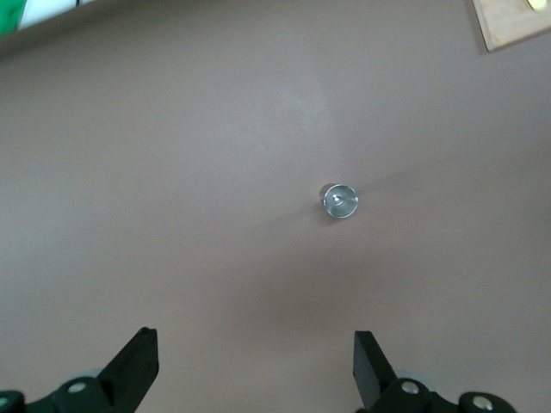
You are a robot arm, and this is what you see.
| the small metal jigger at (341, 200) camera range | 578 mm |
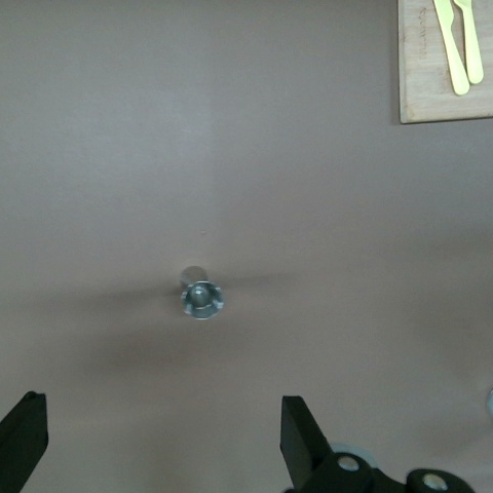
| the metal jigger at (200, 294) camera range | 516 mm |
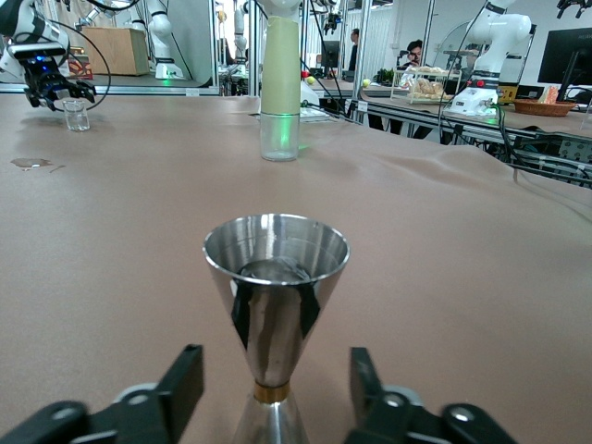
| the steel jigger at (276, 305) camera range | 110 mm |
